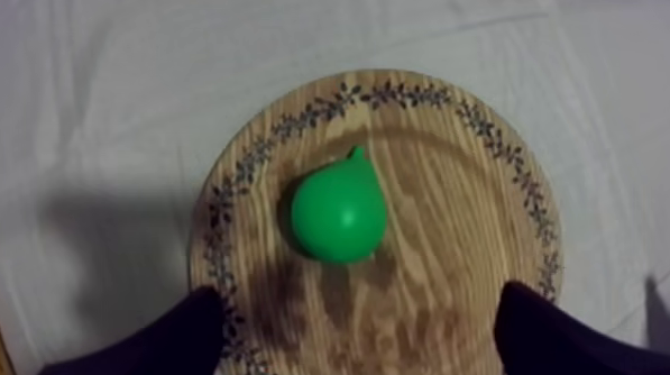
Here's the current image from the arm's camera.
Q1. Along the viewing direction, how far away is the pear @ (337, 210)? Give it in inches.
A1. 12.0 inches

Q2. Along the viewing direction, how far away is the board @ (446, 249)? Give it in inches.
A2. 14.1 inches

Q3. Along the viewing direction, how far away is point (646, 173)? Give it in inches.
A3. 16.3 inches

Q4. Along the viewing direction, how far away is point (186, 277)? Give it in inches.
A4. 12.9 inches

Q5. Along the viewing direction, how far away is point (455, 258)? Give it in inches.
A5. 14.1 inches

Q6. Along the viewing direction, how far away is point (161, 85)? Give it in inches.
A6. 13.5 inches

